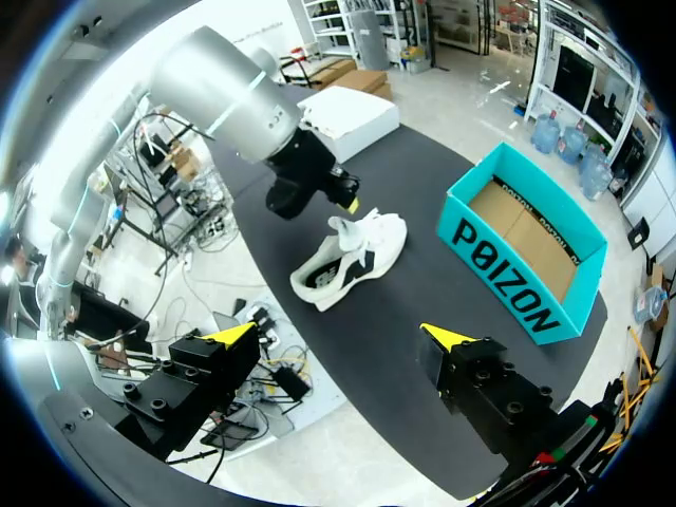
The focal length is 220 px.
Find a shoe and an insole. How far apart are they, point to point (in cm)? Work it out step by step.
Shoe: at (367, 245), depth ~ 46.2 cm
Insole: at (322, 275), depth ~ 49.6 cm
Offset across the image ~ 11.5 cm
Depth offset = 49.6 - 46.2 = 3.4 cm
Total distance = sqrt(offset across the image**2 + depth offset**2) = sqrt(11.5**2 + 3.4**2) = 12.0 cm
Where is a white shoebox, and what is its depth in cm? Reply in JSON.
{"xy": [349, 118], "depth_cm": 66.1}
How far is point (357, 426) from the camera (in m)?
0.927
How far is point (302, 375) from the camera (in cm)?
103.4
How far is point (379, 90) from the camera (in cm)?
185.3
